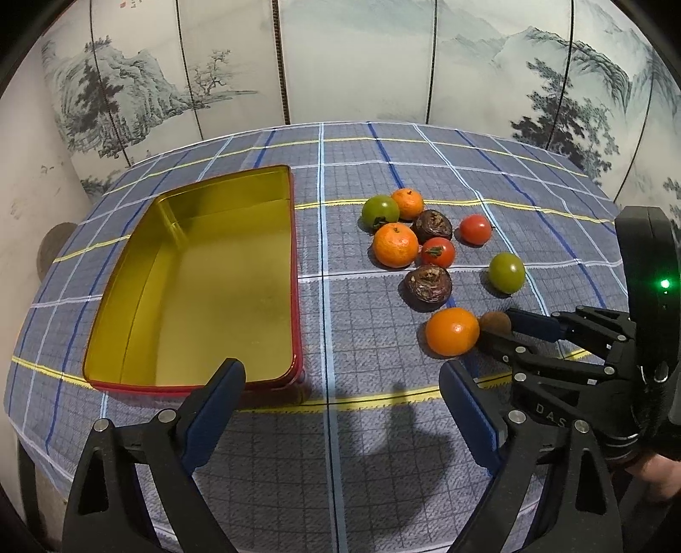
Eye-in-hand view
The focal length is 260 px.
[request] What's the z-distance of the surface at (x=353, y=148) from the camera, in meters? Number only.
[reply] 0.39
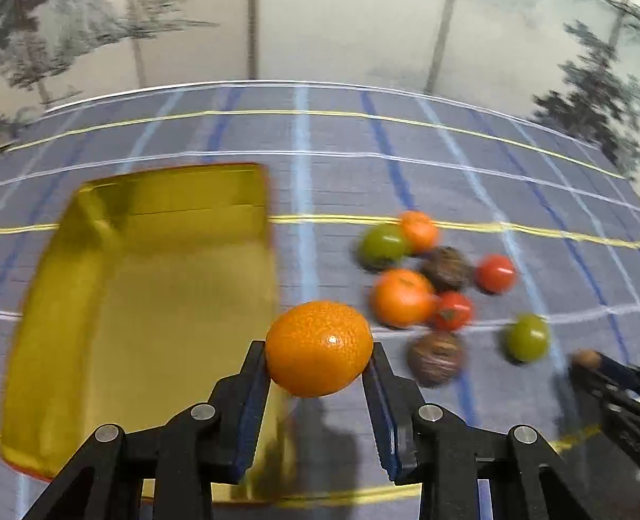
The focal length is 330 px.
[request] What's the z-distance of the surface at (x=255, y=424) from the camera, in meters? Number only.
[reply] 0.08
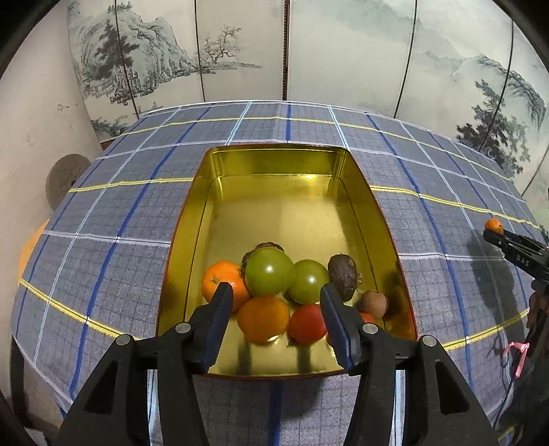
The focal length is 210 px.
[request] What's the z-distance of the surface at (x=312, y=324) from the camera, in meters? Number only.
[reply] 0.13
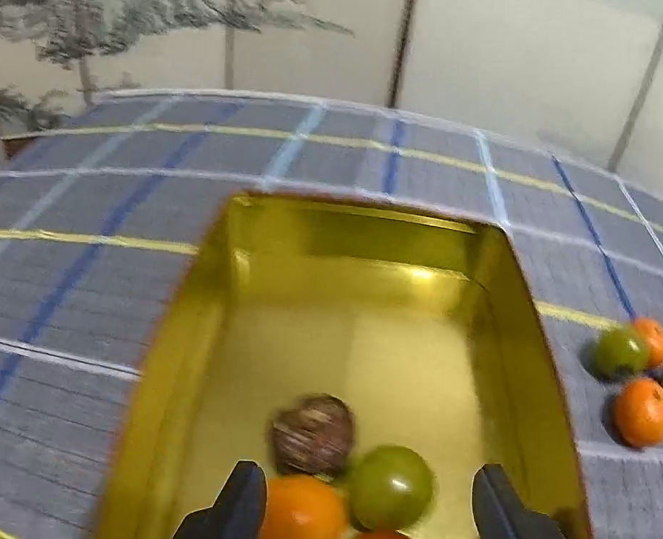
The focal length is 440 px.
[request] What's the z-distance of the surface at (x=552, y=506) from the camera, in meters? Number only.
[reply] 0.15
